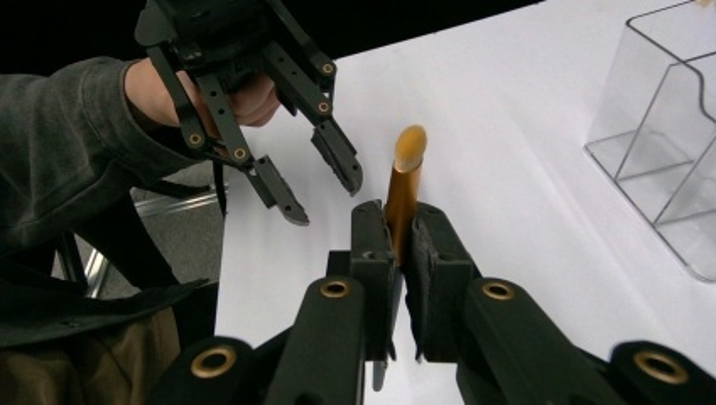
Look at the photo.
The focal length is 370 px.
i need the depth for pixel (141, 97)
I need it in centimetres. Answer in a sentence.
Pixel (141, 97) sits 25.1 centimetres from the camera.
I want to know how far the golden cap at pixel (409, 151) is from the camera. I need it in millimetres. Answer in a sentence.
The estimated depth of the golden cap at pixel (409, 151) from the camera is 84 millimetres.
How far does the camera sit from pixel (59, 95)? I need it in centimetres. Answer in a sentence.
Pixel (59, 95) sits 26.3 centimetres from the camera.
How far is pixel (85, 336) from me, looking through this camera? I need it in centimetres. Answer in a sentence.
The range from the camera to pixel (85, 336) is 37.2 centimetres.
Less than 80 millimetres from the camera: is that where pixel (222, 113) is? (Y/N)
N
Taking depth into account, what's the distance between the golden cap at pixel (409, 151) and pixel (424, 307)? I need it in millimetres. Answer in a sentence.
The distance separating the golden cap at pixel (409, 151) and pixel (424, 307) is roughly 35 millimetres.
